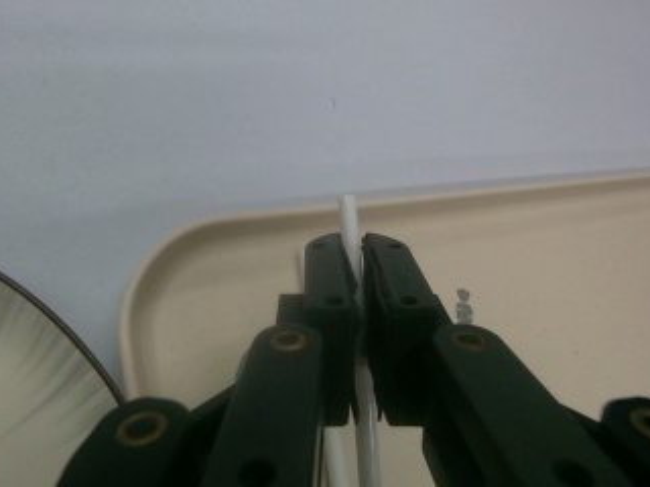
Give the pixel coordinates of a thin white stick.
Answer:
(350,224)

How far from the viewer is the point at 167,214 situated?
14.4 cm

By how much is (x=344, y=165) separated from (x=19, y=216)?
0.379 feet

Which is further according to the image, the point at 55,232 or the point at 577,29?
the point at 577,29

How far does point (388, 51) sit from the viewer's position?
219 millimetres

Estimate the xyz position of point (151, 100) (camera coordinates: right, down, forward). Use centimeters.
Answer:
(-6.3, -5.2, 15.6)

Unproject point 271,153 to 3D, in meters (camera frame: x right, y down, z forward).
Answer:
(-0.021, -0.035, 0.169)

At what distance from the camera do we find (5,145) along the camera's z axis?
130mm

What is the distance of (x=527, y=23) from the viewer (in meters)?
0.285

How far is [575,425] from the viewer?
2.03 inches

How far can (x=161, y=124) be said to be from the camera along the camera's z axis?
154 mm

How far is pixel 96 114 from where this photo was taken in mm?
146

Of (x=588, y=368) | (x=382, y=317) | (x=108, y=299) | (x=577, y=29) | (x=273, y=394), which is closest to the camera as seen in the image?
(x=273, y=394)

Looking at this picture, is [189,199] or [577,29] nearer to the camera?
[189,199]

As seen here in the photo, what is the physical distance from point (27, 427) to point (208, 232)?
0.068 meters

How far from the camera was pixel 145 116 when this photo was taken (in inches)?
6.02

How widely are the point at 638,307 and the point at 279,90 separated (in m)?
0.205

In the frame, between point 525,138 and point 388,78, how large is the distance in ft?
0.278
